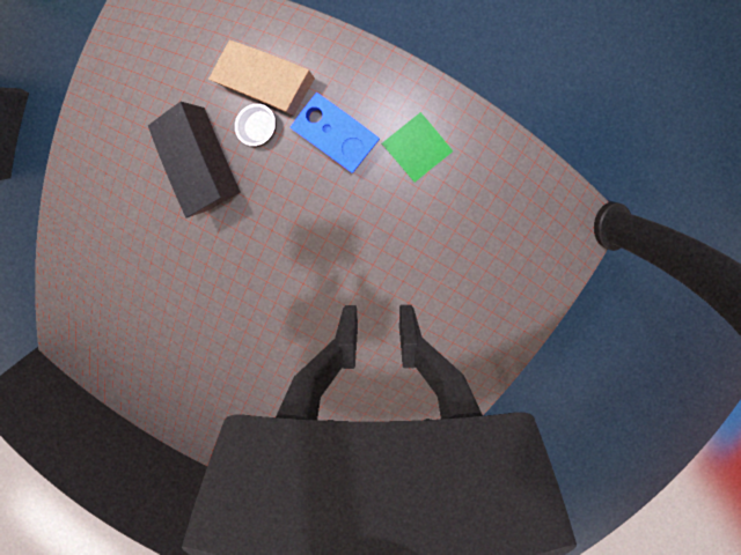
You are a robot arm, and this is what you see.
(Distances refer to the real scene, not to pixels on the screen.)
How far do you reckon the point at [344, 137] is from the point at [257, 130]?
14.1 cm
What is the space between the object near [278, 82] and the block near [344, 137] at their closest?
1.3 cm
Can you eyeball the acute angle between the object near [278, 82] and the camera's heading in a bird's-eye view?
63°
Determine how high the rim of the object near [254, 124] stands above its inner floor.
2.0 cm
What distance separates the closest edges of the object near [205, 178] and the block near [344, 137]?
12.1 cm
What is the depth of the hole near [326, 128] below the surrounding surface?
0.9 cm
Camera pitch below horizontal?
71°
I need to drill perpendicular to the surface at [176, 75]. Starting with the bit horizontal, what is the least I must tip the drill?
90°
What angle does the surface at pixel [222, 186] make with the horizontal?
89°
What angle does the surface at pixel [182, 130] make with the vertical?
90°
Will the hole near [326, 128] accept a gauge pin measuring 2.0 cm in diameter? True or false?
false
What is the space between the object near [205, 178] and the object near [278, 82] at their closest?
4.6 cm
